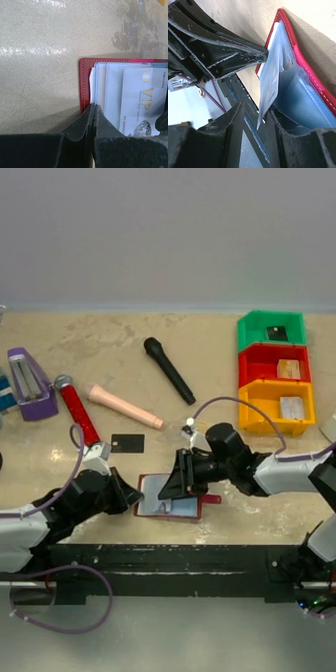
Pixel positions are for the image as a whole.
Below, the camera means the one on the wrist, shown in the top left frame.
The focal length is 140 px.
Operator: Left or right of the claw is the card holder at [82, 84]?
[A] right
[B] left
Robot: B
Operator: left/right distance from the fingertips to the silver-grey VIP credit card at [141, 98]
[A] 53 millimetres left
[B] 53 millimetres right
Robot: B
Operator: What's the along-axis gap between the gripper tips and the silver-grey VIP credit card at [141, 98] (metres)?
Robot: 0.011 metres
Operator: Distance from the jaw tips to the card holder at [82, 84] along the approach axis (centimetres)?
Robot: 1.4 centimetres
